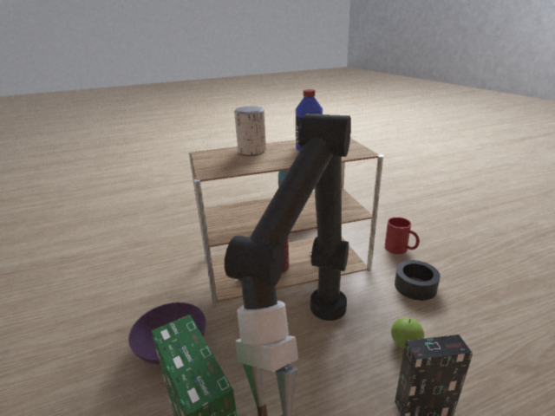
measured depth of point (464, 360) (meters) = 0.572
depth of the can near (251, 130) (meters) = 0.861
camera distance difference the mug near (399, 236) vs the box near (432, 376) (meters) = 0.474
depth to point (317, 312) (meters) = 0.851
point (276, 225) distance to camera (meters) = 0.543
